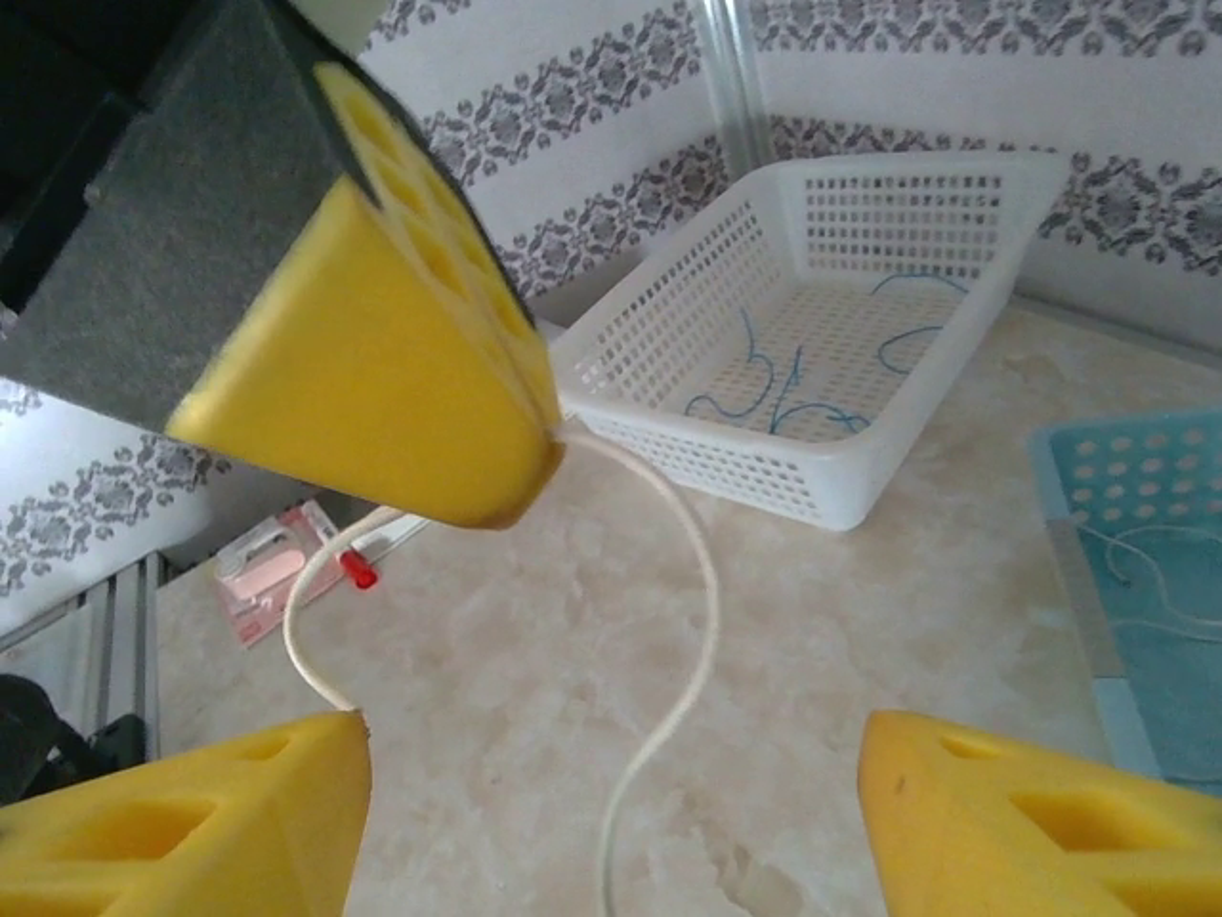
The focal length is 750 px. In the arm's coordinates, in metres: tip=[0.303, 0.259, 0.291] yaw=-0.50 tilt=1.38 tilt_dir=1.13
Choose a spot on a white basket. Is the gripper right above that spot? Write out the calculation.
White basket: pixel (726, 469)
Where the gripper would land: below the image
Offset right in the image ≈ 0.009 m
Offset up in the image ≈ 0.319 m
Image right, in the arm's axes = (cos(yaw), sin(yaw)) = (cos(-0.50), sin(-0.50)) = (0.878, -0.479)
Image up, in the arm's axes = (-sin(yaw), cos(yaw)) = (0.479, 0.878)
Move = offset right × image right + offset up × image up = 0.009 × (0.878, -0.479) + 0.319 × (0.479, 0.878) = (0.161, 0.276) m
Target = tip + move = (0.303, 0.259) + (0.161, 0.276) = (0.464, 0.535) m
Distance to move = √(0.161² + 0.276²) = 0.320 m
Lined up (within 0.02 m)? 0.320 ≥ 0.02, so no
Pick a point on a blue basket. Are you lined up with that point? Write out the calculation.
Blue basket: pixel (1070, 459)
Where the gripper would land: below the image
Offset right in the image ≈ 0.178 m
Offset up in the image ≈ 0.245 m
Image right, in the arm's axes = (cos(yaw), sin(yaw)) = (cos(-0.50), sin(-0.50)) = (0.878, -0.479)
Image up, in the arm's axes = (-sin(yaw), cos(yaw)) = (0.479, 0.878)
Move = offset right × image right + offset up × image up = 0.178 × (0.878, -0.479) + 0.245 × (0.479, 0.878) = (0.274, 0.130) m
Target = tip + move = (0.303, 0.259) + (0.274, 0.130) = (0.577, 0.389) m
Distance to move = √(0.274² + 0.130²) = 0.303 m
Lined up (within 0.02 m)? 0.303 ≥ 0.02, so no
